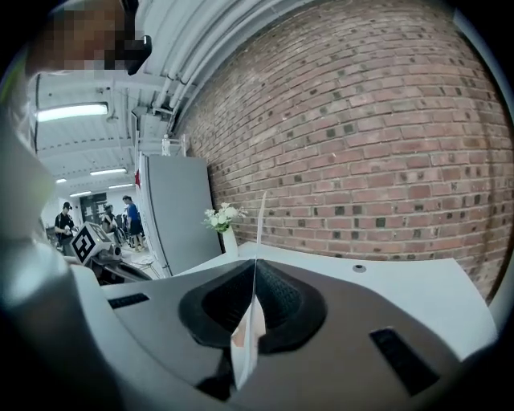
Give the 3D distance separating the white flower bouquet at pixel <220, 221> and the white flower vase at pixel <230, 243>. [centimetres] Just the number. 17.0
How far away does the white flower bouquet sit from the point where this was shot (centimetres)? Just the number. 56.8
